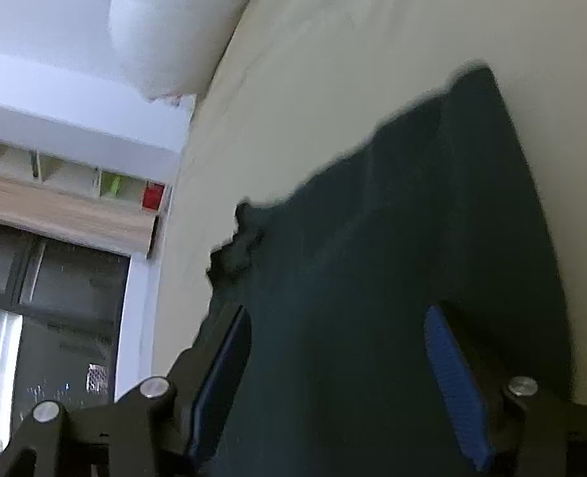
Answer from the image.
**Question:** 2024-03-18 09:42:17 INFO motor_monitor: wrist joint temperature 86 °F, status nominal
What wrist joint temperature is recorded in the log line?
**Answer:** The recorded wrist joint temperature is 86 °F.

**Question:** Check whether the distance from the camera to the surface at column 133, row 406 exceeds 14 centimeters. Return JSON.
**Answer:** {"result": false}

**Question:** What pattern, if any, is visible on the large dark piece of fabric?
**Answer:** None; it is plain

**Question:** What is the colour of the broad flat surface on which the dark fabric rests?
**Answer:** The surface is beige.

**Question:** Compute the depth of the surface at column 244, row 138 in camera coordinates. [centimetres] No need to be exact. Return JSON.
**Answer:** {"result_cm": 48}

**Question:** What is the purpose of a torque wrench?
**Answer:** A torque wrench is used to tighten a fastener to a specified torque.

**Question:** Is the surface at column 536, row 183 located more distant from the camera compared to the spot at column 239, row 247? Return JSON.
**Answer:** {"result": false}

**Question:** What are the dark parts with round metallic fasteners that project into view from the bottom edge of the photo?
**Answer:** Gripper fingers

